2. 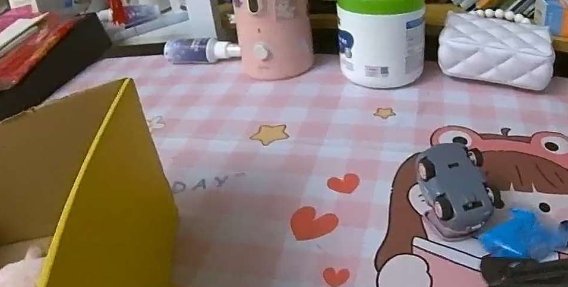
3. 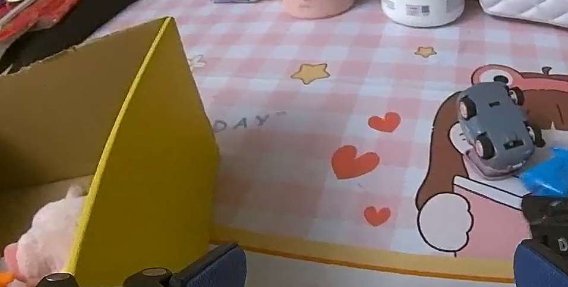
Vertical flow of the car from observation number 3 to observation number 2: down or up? down
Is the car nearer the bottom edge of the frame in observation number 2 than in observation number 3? yes
